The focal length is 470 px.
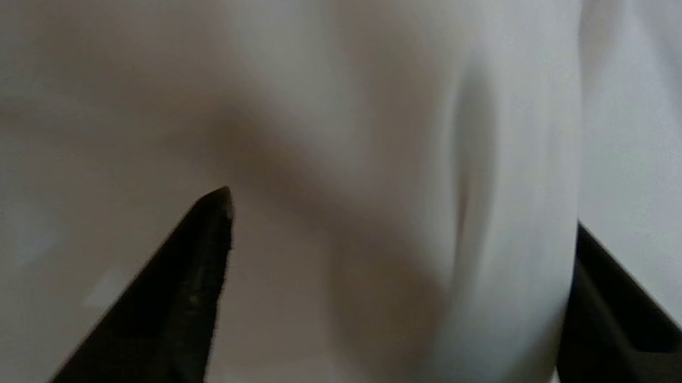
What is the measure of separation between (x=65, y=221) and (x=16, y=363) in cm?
5.7

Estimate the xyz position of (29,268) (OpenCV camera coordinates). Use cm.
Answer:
(-12.0, 3.0, 17.5)

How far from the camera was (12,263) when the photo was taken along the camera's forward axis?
17.4 cm

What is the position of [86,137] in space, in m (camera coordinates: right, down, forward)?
(-0.100, -0.021, 0.181)

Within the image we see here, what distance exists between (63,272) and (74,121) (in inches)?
2.34

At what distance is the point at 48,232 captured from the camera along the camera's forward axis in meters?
0.179

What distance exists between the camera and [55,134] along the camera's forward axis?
0.184m

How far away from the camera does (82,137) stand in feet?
0.598

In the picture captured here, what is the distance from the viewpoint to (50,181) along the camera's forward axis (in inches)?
7.17

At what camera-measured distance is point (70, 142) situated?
7.25 inches

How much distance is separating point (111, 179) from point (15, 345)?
7.3 centimetres

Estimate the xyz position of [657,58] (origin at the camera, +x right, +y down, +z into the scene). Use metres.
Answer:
(0.132, -0.055, 0.198)

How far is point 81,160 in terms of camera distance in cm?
18.5

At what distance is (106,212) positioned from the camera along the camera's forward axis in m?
0.184

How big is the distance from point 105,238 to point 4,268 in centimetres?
3.8

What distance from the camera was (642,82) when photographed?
0.625 feet
